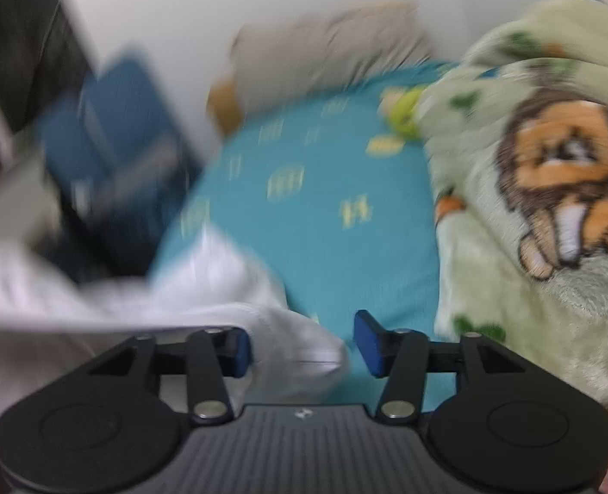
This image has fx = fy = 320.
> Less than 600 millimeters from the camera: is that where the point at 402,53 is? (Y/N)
N.
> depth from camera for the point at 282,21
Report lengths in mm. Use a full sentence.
The estimated depth of the point at 282,21 from the camera is 992 millimeters.
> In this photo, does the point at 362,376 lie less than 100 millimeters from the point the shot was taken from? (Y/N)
N.
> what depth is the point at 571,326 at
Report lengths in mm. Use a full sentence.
The point at 571,326 lies at roughly 171 millimeters from the camera.
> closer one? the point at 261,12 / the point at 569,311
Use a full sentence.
When the point at 261,12 and the point at 569,311 are compared by distance to the camera, the closer is the point at 569,311.
